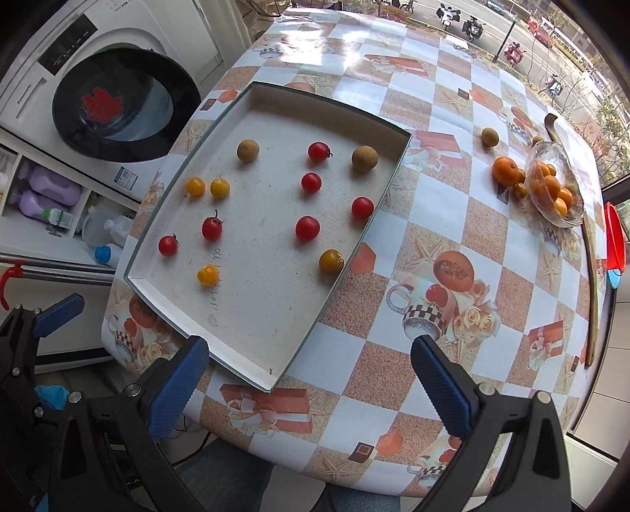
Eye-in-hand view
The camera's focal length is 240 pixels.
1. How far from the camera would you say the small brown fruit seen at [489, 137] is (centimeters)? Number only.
21.6
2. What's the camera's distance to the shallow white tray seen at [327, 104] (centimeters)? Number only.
22.9
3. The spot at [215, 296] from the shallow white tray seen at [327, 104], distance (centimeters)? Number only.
24.5
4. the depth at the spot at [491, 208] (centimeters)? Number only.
22.3
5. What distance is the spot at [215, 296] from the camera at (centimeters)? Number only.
23.7
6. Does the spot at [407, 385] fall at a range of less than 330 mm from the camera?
Yes
